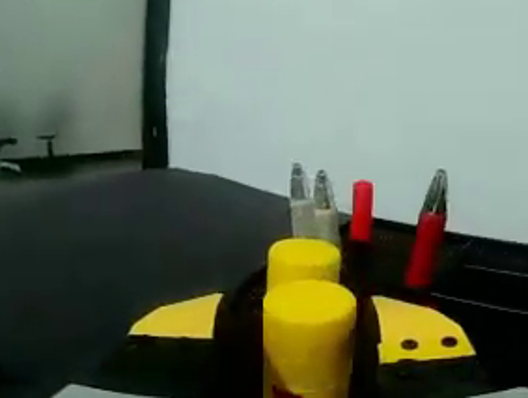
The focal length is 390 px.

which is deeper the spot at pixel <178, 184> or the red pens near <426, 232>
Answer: spot at pixel <178, 184>
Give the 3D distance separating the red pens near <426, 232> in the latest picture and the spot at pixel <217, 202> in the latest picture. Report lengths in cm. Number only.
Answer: 50.0
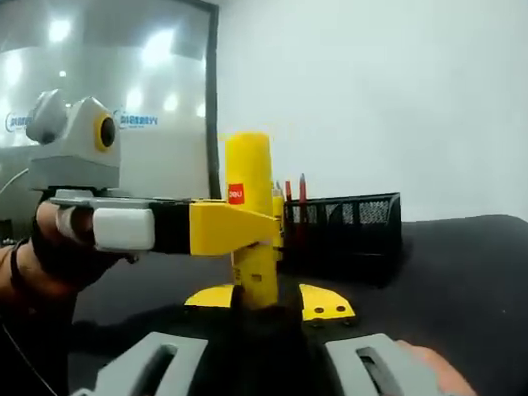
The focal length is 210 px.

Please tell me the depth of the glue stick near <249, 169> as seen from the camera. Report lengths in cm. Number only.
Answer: 12.4
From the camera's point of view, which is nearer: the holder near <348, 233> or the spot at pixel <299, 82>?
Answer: holder near <348, 233>
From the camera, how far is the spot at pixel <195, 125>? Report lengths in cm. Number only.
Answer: 106.5
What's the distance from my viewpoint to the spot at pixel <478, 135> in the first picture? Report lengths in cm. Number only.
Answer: 41.3
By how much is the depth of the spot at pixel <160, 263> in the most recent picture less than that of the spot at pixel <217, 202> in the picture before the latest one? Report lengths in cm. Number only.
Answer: 25.1
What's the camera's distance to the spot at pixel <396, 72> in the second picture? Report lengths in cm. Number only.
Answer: 44.3
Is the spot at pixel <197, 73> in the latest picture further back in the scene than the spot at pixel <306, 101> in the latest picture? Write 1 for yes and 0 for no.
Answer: 1
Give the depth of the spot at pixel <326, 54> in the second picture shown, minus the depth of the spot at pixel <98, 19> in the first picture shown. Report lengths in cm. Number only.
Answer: -16.0
